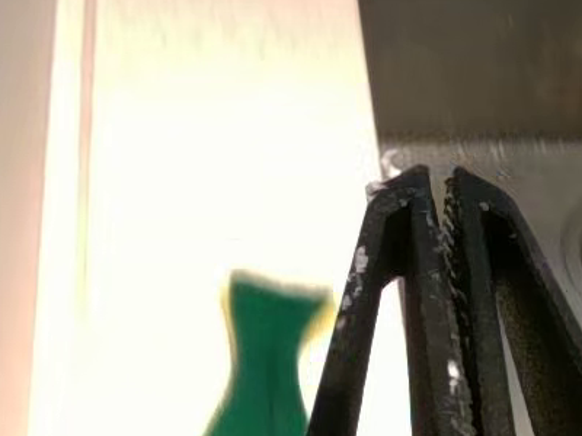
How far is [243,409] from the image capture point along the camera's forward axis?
0.411 metres

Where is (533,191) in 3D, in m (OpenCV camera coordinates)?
(0.201, -0.022, 0.773)

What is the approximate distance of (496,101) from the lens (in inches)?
28.16

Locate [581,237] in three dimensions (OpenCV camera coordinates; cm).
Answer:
(23.5, 1.6, 75.3)

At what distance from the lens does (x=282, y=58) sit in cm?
51.4

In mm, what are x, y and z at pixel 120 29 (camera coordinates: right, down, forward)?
(-87, -97, 500)

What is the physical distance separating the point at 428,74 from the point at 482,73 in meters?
0.041

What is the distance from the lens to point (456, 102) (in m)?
0.715

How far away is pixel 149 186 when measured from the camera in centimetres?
45.1

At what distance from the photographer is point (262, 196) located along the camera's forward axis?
461 mm

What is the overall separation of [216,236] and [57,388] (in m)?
0.099

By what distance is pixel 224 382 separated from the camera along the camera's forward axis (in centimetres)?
41.1

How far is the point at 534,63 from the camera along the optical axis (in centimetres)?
68.8

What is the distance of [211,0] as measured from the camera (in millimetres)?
527
